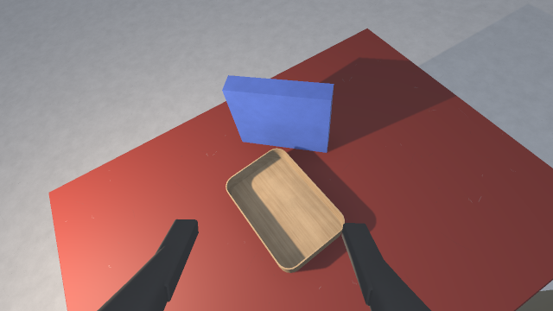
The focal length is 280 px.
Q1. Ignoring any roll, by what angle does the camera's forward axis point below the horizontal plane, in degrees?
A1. 59

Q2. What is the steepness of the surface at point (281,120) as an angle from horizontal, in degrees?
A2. 90

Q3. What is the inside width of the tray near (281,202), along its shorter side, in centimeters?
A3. 12

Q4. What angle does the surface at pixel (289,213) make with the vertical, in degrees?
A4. 90

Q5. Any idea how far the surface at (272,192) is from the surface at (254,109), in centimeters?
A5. 15

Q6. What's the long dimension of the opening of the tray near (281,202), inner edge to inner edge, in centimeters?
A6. 18

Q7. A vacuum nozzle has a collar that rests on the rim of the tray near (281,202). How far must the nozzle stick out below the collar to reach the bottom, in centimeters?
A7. 3

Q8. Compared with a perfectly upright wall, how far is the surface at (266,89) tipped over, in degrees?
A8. 89

